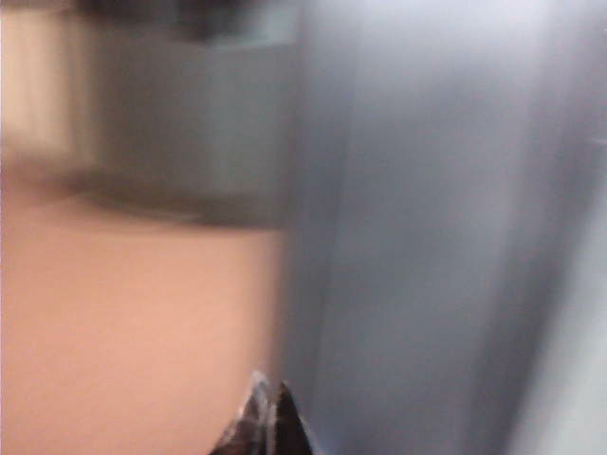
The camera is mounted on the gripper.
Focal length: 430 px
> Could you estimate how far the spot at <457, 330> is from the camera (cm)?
41.4 cm
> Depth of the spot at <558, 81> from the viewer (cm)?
34.7 cm
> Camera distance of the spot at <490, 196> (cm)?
37.0 cm
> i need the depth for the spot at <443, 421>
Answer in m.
0.454 m
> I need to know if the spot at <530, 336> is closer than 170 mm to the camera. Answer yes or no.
no
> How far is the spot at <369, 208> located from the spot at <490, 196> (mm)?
110 mm
